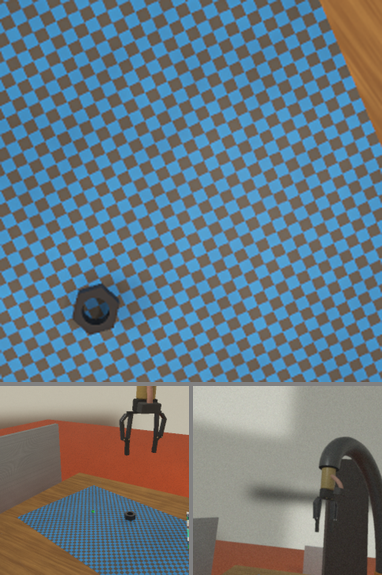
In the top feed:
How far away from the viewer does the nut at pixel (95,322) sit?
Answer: 32.4 centimetres
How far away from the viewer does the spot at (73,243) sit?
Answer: 33.3 centimetres
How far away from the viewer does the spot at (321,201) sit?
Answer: 36.8 centimetres
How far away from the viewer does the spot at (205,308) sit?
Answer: 35.0 centimetres
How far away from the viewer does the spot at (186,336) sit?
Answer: 34.7 centimetres
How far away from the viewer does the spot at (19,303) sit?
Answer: 32.4 centimetres
